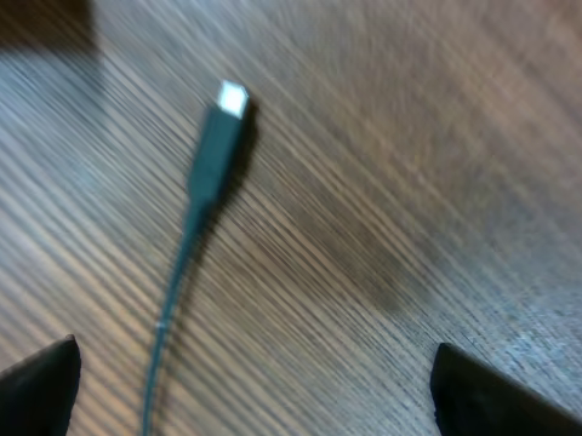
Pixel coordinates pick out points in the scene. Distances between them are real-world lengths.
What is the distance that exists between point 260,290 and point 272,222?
22 mm

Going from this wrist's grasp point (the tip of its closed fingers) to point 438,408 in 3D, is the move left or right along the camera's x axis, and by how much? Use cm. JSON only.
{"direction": "right", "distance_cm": 4.3}

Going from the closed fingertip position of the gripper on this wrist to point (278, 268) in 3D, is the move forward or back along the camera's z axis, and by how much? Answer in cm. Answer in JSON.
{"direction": "forward", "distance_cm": 2.1}

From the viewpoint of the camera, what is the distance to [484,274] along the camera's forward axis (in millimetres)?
108

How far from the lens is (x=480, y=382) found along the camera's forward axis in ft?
0.253

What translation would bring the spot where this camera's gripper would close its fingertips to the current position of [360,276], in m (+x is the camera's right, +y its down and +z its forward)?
(0.028, -0.018, 0.018)

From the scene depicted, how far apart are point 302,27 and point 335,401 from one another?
11.0cm

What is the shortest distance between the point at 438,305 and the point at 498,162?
4.1 centimetres

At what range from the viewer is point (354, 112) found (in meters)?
0.100

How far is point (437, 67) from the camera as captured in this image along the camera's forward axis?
95 millimetres

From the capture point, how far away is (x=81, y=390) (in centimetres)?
14.0

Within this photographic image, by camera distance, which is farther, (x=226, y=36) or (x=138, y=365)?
(x=138, y=365)

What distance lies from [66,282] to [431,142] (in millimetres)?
121

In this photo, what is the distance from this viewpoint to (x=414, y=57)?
0.313 ft

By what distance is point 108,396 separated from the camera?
0.139m

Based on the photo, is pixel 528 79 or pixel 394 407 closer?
pixel 528 79

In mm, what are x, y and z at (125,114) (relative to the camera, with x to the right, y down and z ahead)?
(-47, -29, 108)

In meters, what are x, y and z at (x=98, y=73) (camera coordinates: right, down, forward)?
(-0.054, -0.041, 0.105)

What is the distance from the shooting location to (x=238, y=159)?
0.107 meters

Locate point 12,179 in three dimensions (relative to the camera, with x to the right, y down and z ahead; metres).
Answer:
(-0.090, -0.012, 0.118)

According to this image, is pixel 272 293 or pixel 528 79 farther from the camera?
pixel 272 293

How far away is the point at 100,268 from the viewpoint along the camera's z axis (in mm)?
123

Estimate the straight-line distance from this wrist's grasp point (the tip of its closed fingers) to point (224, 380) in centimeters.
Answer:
4.3

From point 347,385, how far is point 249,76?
9.6 cm

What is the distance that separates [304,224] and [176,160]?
0.041 meters
